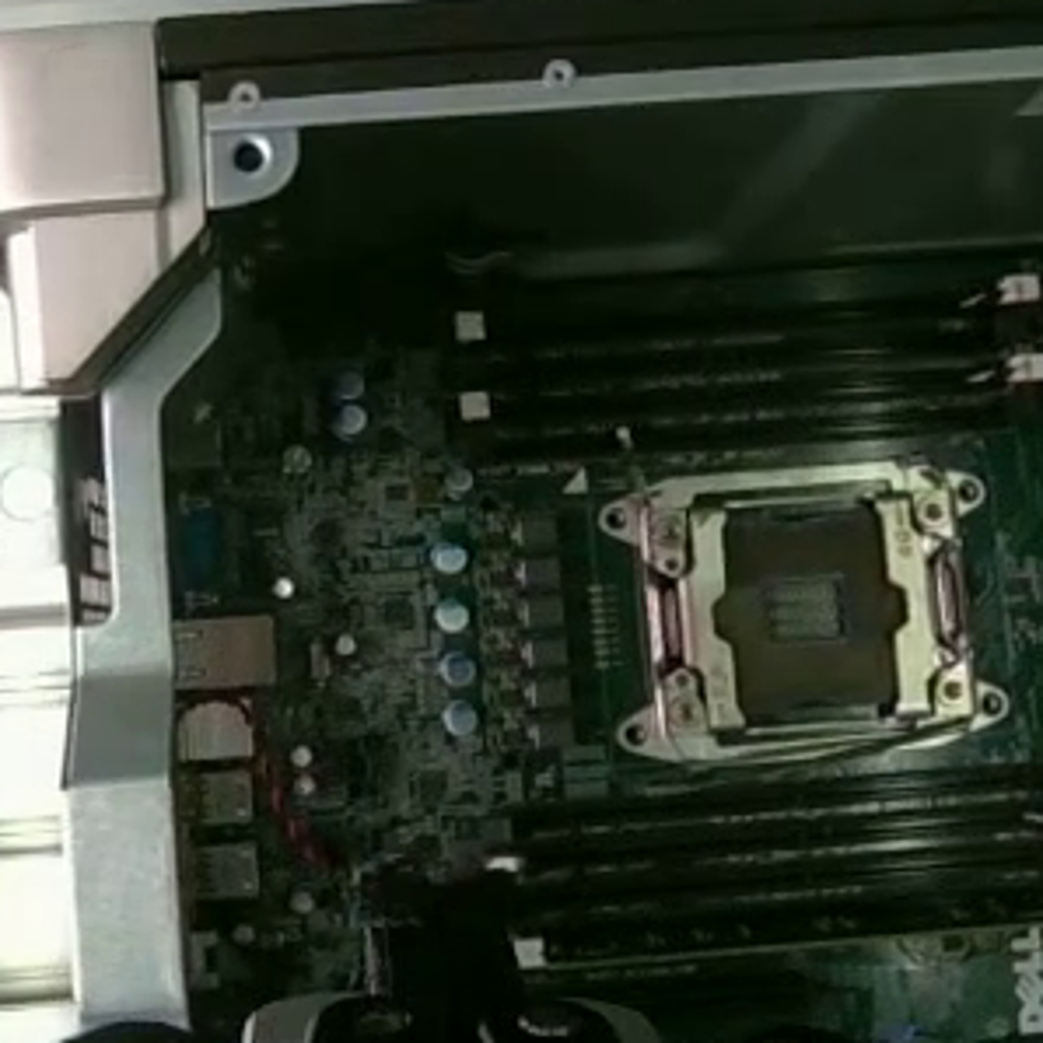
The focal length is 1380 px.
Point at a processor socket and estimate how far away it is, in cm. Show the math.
Location: (806, 593)
Edges: (645, 628), (965, 597)
Apparent size = sqrt((965 - 645)^2 + (628 - 597)^2) = 321 px
True size ≈ 8.5 cm
Distance from the camera = focal length * true size / apparent size = 1380 * 8.5 / 321 = 36.5 cm
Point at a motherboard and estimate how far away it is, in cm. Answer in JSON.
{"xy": [862, 649], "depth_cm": 35.7}
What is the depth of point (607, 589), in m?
0.359
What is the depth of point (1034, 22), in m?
0.221
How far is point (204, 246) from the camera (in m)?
0.225
